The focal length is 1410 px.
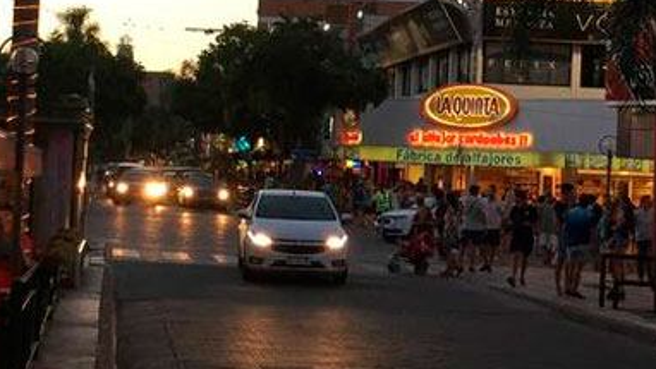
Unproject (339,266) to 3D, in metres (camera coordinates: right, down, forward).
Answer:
(0.19, 1.40, 23.90)

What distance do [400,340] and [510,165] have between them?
32.3m

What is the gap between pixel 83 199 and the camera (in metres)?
26.7

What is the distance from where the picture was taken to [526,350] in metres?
16.3

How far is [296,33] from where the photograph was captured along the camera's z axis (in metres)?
62.7

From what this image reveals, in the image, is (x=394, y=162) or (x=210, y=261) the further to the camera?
(x=394, y=162)

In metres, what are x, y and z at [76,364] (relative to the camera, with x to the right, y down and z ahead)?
(-2.29, 1.64, 12.69)

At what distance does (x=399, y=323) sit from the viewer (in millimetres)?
18565

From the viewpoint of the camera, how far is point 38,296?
12497 mm

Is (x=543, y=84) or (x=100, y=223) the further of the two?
(x=543, y=84)

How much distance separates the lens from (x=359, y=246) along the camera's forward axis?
131ft

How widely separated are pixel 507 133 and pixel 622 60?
90.0 feet

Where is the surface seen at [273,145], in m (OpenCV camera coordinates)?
(-2.81, -2.04, 73.20)

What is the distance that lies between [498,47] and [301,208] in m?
28.5

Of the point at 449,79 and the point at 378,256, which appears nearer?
the point at 378,256

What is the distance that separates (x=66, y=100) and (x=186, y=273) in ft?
14.2

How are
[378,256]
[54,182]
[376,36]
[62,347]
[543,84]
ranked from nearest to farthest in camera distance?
[62,347]
[54,182]
[378,256]
[543,84]
[376,36]

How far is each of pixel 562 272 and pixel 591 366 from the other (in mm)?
10327

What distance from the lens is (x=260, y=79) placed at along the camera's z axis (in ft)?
210

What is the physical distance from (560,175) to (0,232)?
3586 centimetres

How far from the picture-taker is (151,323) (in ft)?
57.5

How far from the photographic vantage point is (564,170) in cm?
4916

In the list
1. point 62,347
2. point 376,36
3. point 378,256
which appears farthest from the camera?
point 376,36
